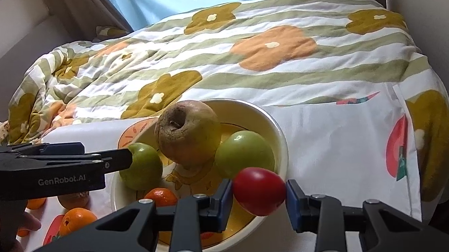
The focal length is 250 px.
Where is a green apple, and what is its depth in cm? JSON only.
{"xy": [246, 153], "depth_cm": 21.8}
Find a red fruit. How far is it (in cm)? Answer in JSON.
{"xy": [259, 190], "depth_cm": 13.1}
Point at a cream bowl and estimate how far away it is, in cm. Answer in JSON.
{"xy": [281, 135], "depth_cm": 24.6}
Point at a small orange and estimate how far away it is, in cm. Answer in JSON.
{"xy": [160, 196], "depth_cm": 22.1}
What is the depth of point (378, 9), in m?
0.851
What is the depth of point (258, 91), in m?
0.661
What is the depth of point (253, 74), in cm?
71.8
